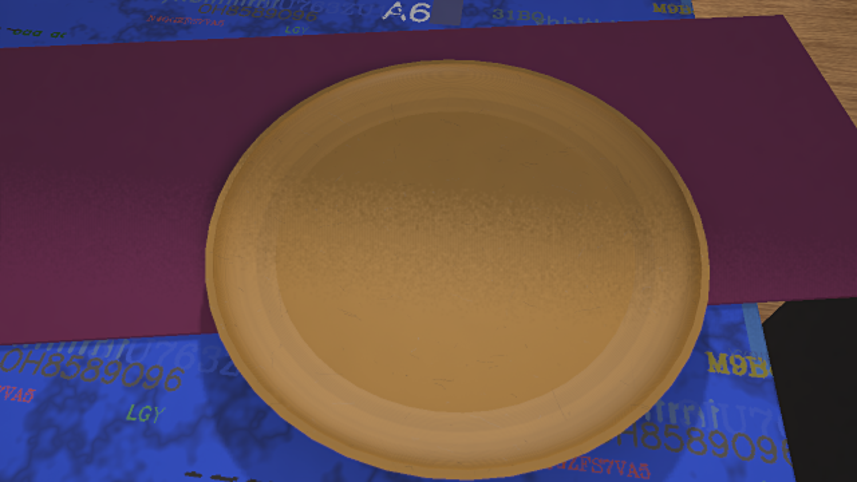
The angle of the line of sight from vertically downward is 34 deg.
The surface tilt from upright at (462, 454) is 63 deg.
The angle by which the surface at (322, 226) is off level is 0 deg.
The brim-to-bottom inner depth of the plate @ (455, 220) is 15 millimetres.
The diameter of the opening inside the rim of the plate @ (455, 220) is 255 millimetres.
